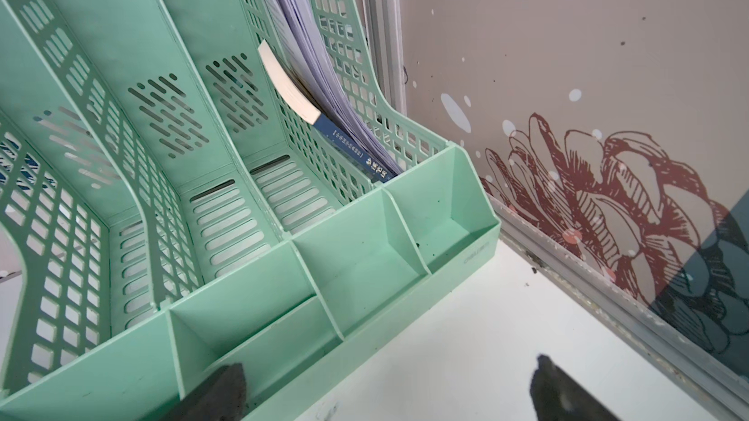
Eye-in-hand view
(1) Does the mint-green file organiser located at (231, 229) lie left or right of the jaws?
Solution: Left.
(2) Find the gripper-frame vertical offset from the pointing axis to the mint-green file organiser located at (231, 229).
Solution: 3.6 in down.
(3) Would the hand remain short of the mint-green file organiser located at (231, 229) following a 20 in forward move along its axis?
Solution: No.
